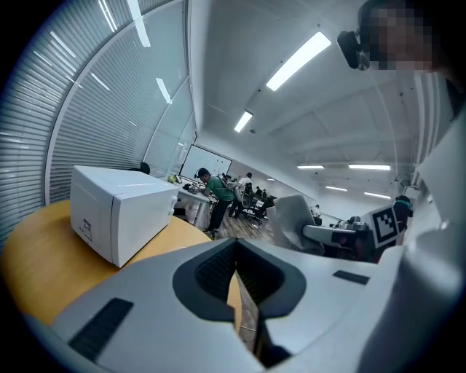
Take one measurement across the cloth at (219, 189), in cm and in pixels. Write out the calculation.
Physical span ≈ 58.3 cm
Opposite edges: (209, 179), (231, 200)
Span in pixels = √((231 − 209)² + (200 − 179)²) = 30 px
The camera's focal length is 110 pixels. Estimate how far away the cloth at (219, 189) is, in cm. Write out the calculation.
Depth = focal length × physical span / span in pixels = 110 × 58.3 / 30 = 213.8 cm
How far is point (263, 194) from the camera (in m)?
4.948
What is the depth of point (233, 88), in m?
2.317
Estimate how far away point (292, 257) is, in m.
0.067
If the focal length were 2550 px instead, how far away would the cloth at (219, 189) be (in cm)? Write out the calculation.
Depth = focal length × physical span / span in pixels = 2550 × 58.3 / 30 = 4955.5 cm
